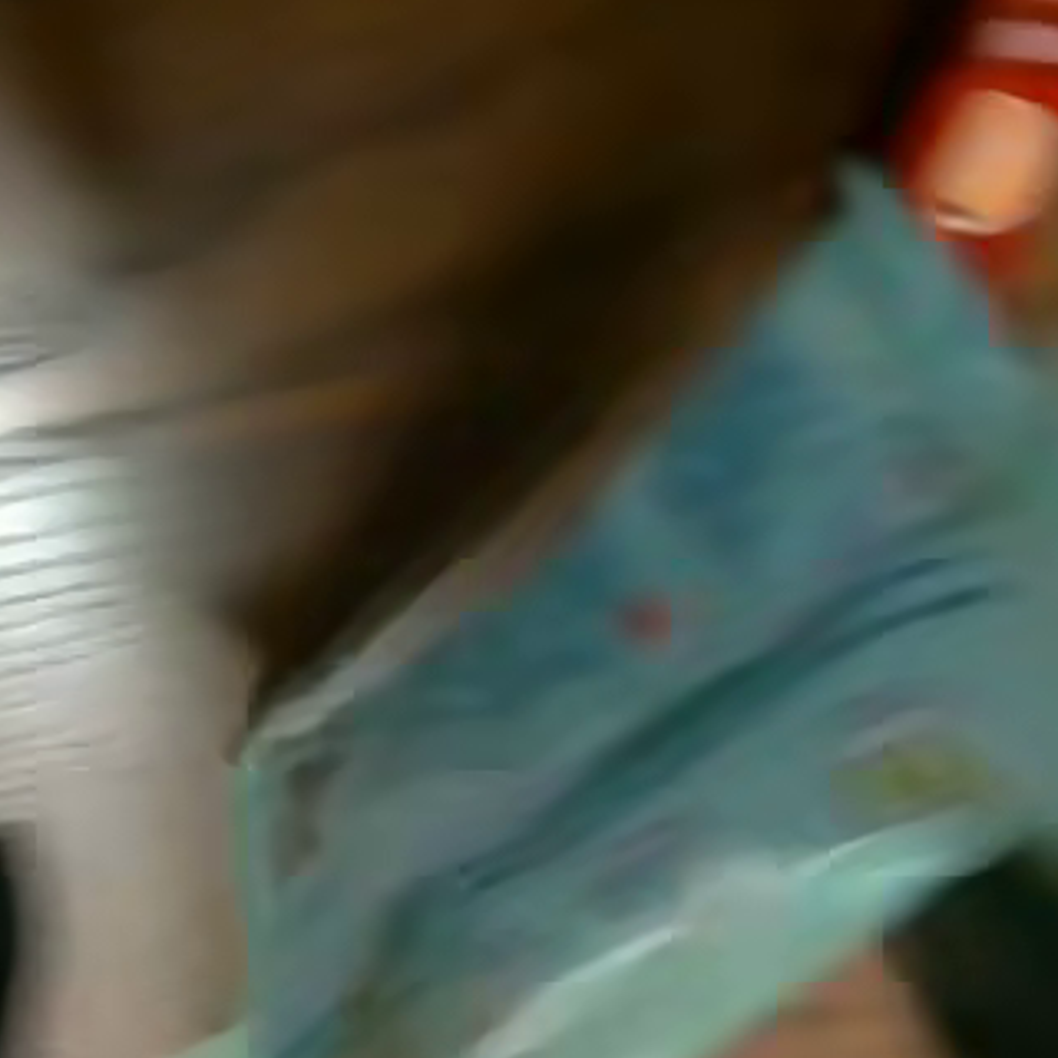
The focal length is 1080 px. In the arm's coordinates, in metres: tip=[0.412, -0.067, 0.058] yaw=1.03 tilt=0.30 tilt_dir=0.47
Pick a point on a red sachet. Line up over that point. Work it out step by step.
Red sachet: pixel (1043, 57)
Spot straight below the gripper: (327, 502)
Gap right in the picture ≈ 0.085 m
Gap up in the picture ≈ 0.058 m
Picture right, in the arm's axes = (cos(yaw), sin(yaw)) = (cos(1.03), sin(1.03)) = (0.515, 0.857)
Picture up, in the arm's axes = (-sin(yaw), cos(yaw)) = (-0.857, 0.515)
Move = gap right * picture right + gap up * picture up = 0.085 * (0.515, 0.857) + 0.058 * (-0.857, 0.515) = (-0.006, 0.103) m
New position = tip + move = (0.412, -0.067) + (-0.006, 0.103) = (0.406, 0.036) m
Distance to move = sqrt((-0.006)^2 + 0.103^2) = 0.103 m
Lined up before moving (within 0.02 m)? 0.103 >= 0.02, so no
